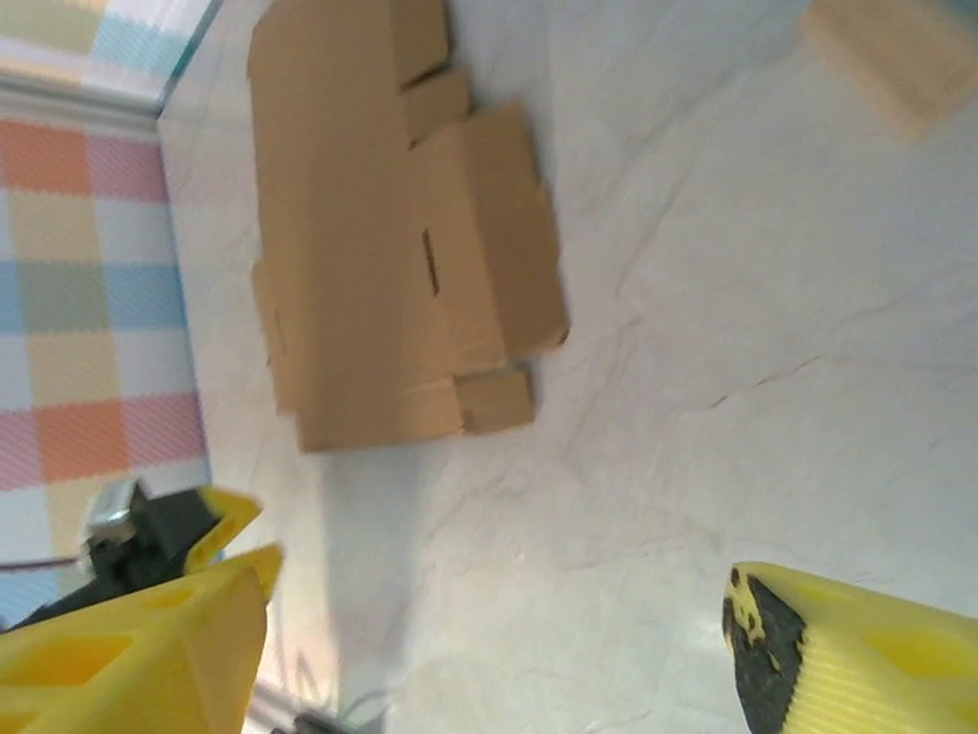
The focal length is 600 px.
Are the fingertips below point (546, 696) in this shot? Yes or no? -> no
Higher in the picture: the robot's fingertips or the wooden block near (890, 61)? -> the wooden block near (890, 61)
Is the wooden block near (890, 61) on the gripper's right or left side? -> right
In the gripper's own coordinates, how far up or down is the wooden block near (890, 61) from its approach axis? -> 0.077 metres up
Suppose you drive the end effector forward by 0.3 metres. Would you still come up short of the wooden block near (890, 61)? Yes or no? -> no
